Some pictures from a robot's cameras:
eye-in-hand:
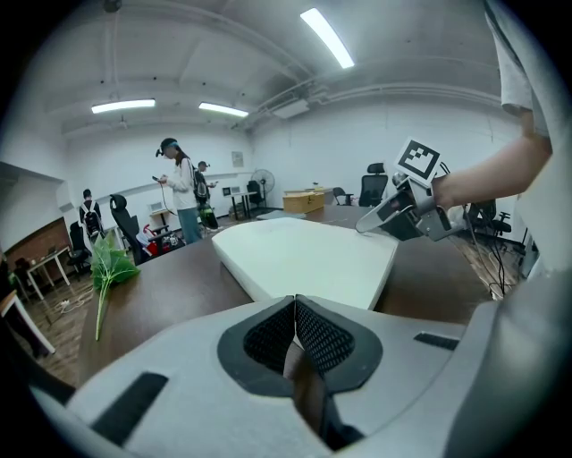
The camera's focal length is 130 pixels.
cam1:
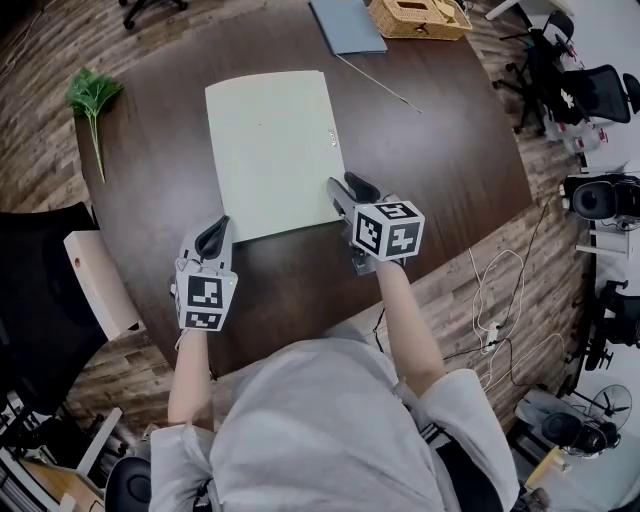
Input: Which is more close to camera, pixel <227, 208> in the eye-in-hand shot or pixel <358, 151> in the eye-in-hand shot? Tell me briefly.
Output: Should be pixel <358, 151> in the eye-in-hand shot.
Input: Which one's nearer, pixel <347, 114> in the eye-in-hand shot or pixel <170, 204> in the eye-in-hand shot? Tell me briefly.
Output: Pixel <347, 114> in the eye-in-hand shot is closer.
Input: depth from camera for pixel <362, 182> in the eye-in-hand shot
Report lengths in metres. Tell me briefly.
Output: Somewhere near 2.27 m.
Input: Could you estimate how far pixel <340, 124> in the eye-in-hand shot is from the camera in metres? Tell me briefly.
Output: It's roughly 2.68 m from the lens.
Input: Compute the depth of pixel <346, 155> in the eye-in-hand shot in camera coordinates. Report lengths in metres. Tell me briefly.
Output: Somewhere near 2.89 m.
